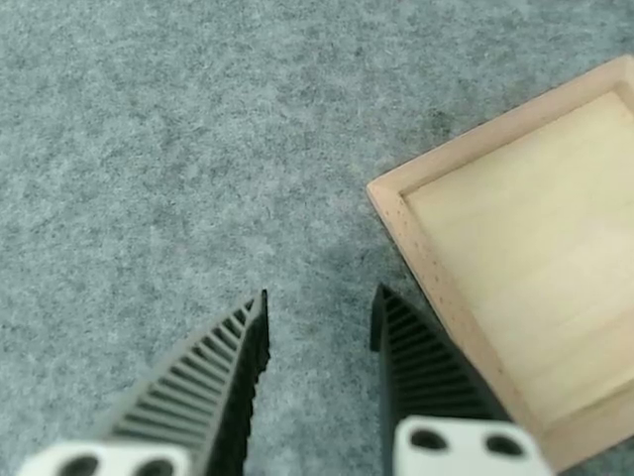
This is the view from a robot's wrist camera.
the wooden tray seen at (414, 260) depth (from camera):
17.3 centimeters.
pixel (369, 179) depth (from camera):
18.9 centimeters.
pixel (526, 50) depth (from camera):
19.8 centimeters.
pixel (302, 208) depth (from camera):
18.9 centimeters.
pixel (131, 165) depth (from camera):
20.3 centimeters.
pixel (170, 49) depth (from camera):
22.0 centimeters.
